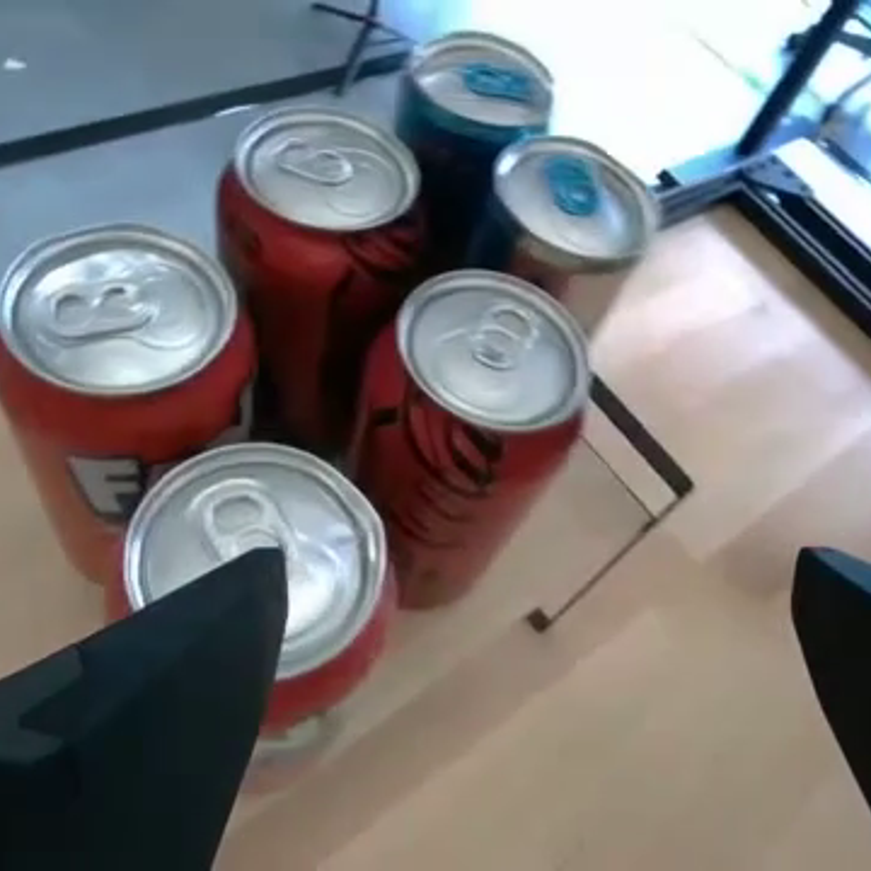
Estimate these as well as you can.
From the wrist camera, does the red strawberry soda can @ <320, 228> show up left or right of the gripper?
The red strawberry soda can @ <320, 228> lies to the gripper's left.
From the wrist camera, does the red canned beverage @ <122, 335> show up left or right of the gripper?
The red canned beverage @ <122, 335> lies to the gripper's left.
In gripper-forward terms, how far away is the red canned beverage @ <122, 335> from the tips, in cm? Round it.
To be level with the red canned beverage @ <122, 335>, the gripper must still advance 9 cm.
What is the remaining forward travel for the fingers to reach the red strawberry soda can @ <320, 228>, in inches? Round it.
The forward distance from the fingertips along the gripper's axis to the red strawberry soda can @ <320, 228> is 5 in.
